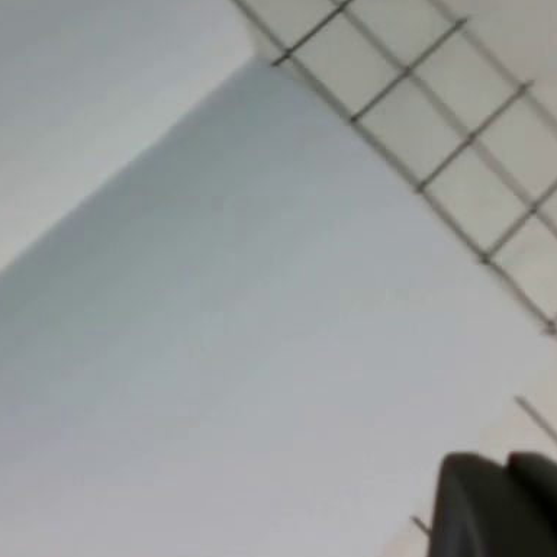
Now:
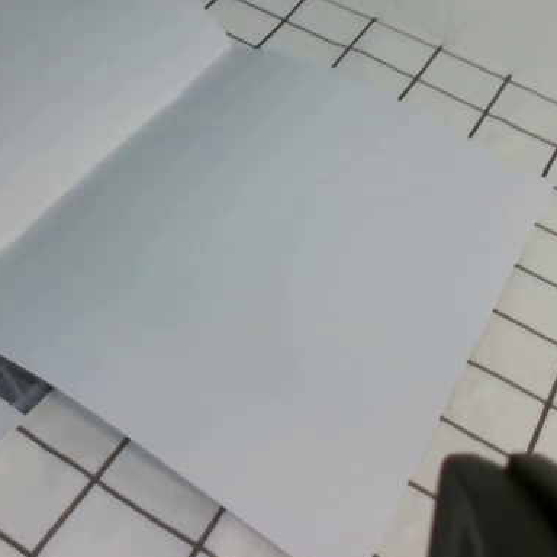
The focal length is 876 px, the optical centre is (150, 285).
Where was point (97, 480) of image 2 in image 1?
out of view
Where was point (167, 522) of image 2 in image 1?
out of view
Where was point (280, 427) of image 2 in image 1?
out of view
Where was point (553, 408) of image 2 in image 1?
out of view
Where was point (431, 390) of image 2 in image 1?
out of view
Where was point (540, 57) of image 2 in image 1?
out of view
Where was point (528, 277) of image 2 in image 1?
hidden
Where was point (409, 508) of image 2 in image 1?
out of view
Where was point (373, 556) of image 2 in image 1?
out of view
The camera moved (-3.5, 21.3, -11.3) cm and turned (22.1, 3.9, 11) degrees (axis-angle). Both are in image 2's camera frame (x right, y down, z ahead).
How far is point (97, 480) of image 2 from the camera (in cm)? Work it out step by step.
Same point in image 1: out of view, so can't triangulate
Estimated depth: about 35.4 cm
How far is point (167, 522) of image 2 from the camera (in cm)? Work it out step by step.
Same point in image 1: out of view, so can't triangulate
Estimated depth: about 34.6 cm
